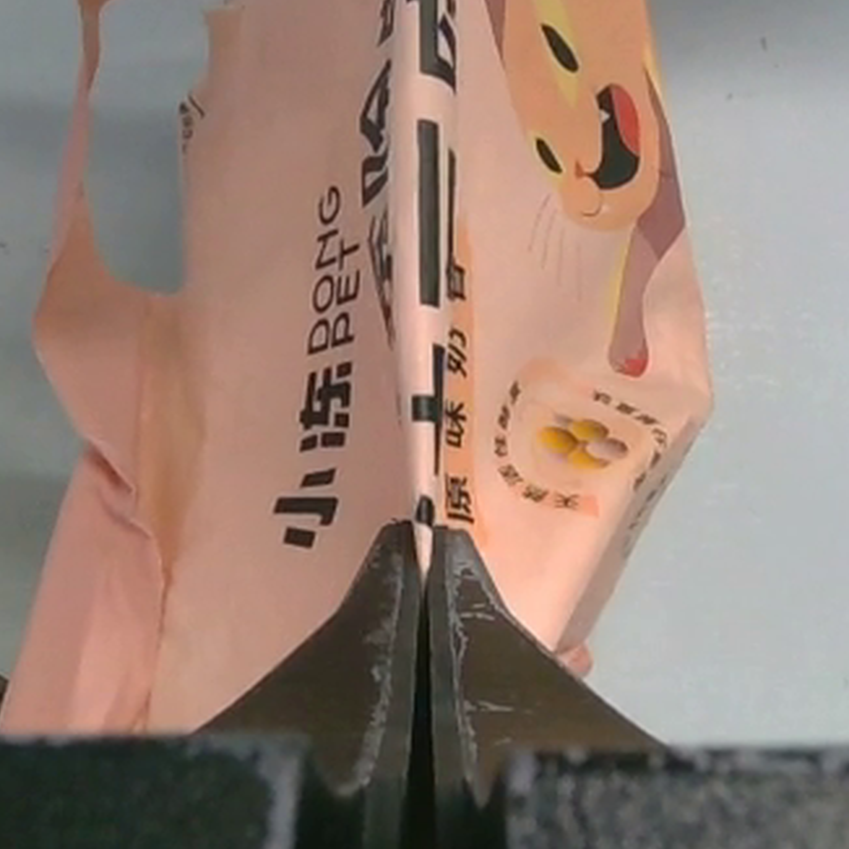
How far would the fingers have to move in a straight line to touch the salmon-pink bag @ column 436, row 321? 3.3 cm
